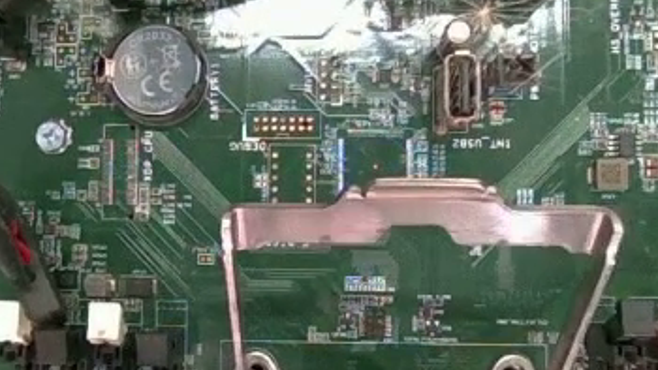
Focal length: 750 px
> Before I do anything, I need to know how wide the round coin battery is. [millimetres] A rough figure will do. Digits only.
21
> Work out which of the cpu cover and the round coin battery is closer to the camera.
cpu cover
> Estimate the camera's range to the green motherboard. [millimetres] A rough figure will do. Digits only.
168
